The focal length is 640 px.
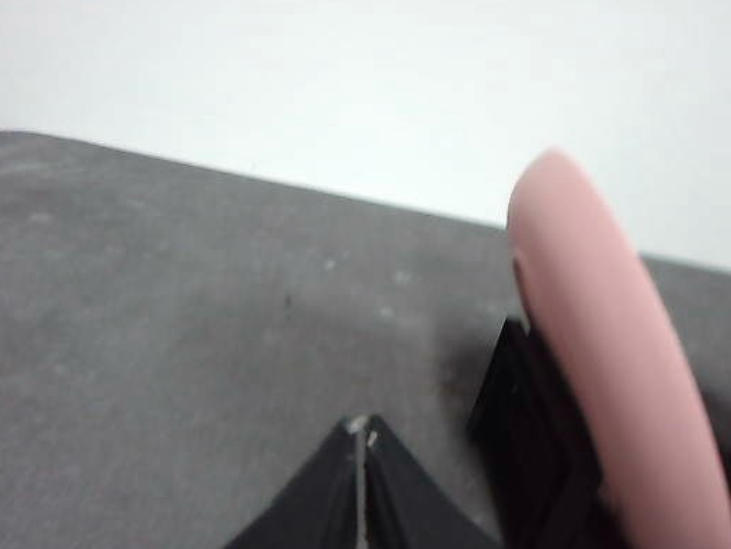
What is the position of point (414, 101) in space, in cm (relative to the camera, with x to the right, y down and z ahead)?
(5.3, -18.7, 69.4)

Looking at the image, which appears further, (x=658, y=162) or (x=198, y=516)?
(x=658, y=162)

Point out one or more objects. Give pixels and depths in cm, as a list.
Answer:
- rack (535, 452): 29.3 cm
- pink plate (619, 381): 21.6 cm

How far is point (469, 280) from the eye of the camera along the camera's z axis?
1.962 ft

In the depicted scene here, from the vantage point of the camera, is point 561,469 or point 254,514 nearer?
point 561,469

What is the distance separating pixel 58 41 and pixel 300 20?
25.5cm

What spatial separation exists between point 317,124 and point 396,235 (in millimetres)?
155

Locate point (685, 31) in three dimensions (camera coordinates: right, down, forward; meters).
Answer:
(0.327, -0.248, 0.661)

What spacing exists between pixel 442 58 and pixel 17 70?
452 millimetres

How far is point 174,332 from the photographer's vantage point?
413mm

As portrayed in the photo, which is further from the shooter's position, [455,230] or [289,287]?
[455,230]

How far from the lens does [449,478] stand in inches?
13.53

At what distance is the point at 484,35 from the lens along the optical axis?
66.5 centimetres

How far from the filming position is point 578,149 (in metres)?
0.714

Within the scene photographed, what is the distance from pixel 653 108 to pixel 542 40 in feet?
0.477

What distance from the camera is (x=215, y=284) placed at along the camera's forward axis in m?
0.486

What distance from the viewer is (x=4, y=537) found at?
0.834 feet

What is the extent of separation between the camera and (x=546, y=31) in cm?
66.2
